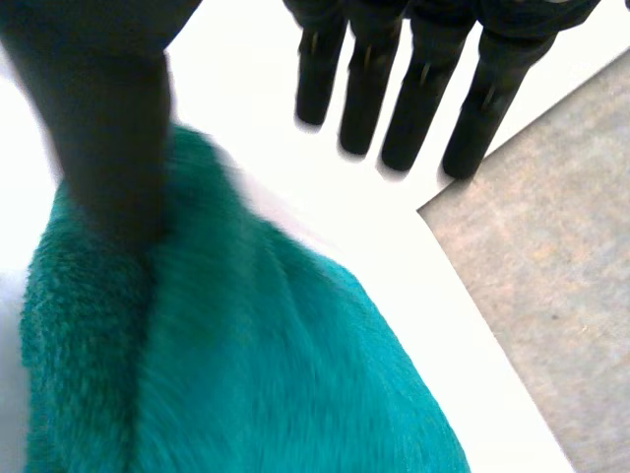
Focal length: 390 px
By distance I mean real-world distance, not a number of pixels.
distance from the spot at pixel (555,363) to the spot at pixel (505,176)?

37.7 cm

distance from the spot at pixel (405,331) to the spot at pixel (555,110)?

66.5 cm

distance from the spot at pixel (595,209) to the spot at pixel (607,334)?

21.2 cm

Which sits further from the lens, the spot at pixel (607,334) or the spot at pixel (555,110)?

the spot at pixel (555,110)

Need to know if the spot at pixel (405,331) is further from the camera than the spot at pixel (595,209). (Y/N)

N

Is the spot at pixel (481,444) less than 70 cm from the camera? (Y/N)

Y

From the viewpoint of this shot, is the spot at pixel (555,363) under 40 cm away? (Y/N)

N

